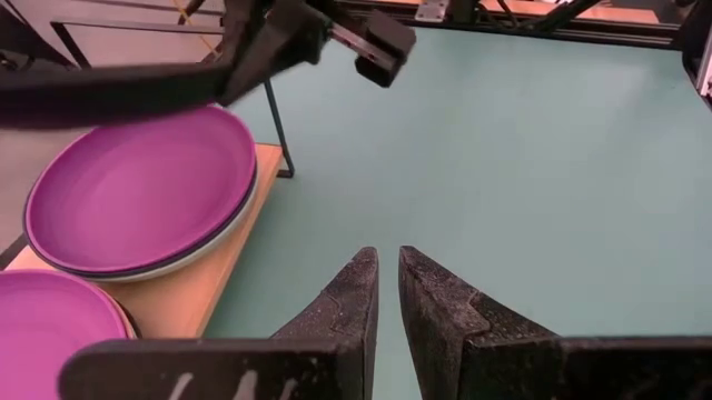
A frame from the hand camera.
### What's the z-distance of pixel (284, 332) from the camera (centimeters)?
6.0 centimeters

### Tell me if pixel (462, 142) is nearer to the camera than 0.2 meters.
no

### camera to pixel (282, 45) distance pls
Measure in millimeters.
231 millimeters

